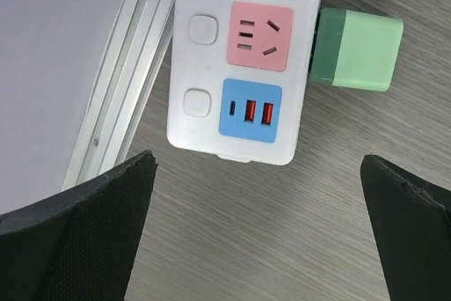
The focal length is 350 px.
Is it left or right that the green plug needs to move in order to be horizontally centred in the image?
left
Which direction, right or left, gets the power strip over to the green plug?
right
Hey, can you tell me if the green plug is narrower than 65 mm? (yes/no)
yes
